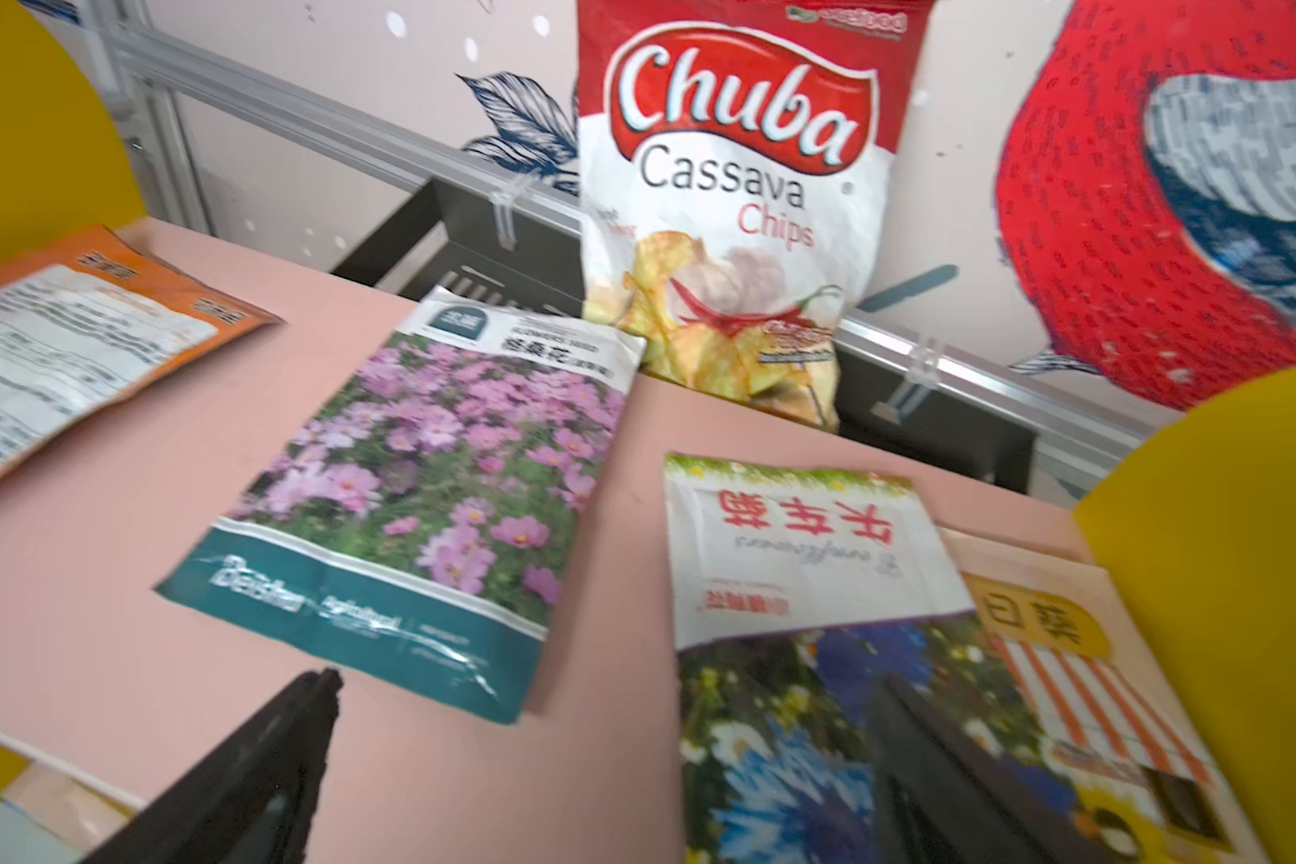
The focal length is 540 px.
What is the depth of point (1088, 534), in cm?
22.7
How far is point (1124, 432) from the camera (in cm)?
27.2
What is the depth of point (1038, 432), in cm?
27.7
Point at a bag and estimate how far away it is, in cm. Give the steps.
Location: (746, 87)
Edge pixels: (579, 139), (883, 210)
Apparent span = sqrt((883 - 579)**2 + (210 - 139)**2) = 312 px
Actual span ~ 16.1 cm
Depth = focal length * actual span / apparent span = 540 * 16.1 / 312 = 27.9 cm
